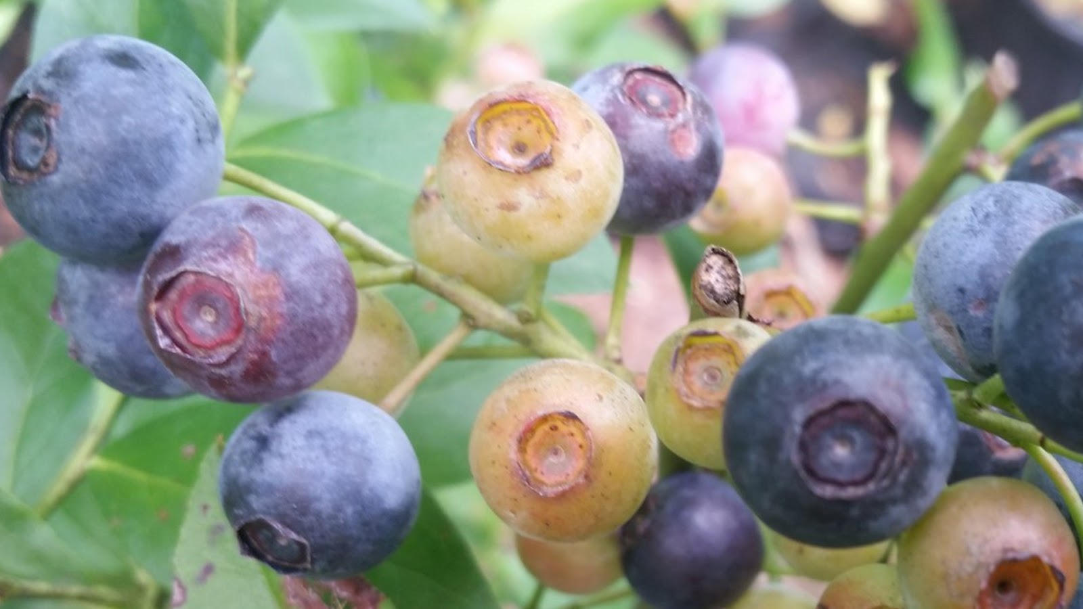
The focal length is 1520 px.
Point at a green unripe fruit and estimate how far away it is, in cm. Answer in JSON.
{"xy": [531, 171], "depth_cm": 10.5}
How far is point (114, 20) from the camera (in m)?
0.130
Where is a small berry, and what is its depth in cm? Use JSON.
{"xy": [321, 484], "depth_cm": 10.1}
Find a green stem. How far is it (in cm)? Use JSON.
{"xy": [422, 277], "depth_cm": 11.2}
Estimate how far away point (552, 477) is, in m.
0.104
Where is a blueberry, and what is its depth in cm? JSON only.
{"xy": [839, 432], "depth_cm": 8.7}
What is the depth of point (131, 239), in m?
0.105
